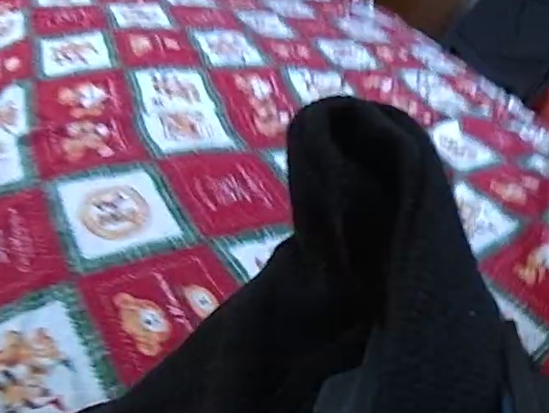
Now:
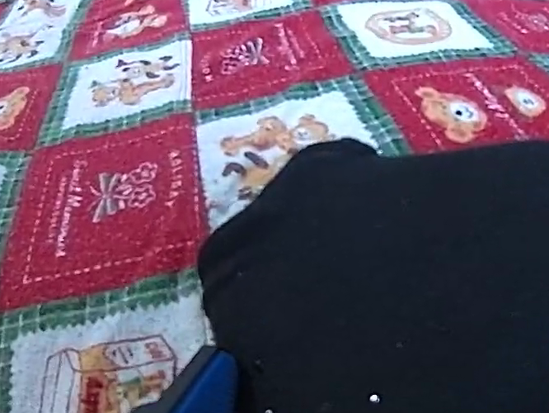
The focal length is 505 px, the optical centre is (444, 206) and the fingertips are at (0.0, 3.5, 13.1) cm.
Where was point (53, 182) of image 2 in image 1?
out of view
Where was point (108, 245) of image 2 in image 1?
out of view
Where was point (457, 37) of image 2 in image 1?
[154, 224]
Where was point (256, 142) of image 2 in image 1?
[6, 359]
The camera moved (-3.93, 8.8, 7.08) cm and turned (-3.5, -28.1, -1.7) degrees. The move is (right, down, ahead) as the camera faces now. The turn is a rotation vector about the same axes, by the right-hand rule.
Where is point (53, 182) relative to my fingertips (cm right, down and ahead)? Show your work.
Match in image 1: out of view, so can't triangulate
Estimated depth ≈ 16.6 cm
Right of the camera ≈ -16.5 cm
Down from the camera ≈ -1.0 cm
From the fingertips = (right, down, depth) − fingertips = (-16.5, -1.0, 16.6) − (0.0, 3.5, 13.1) = (-16.5, -4.5, 3.5) cm
Would closing now pinch that exact spot? no
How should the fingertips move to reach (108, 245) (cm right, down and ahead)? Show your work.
Match in image 1: out of view, so can't triangulate
Estimated depth ≈ 15.1 cm
Right of the camera ≈ -12.0 cm
Down from the camera ≈ 1.4 cm
From the fingertips = (right, down, depth) − fingertips = (-12.0, 1.4, 15.1) − (0.0, 3.5, 13.1) = (-12.0, -2.1, 2.0) cm
Would closing now pinch that exact spot? no
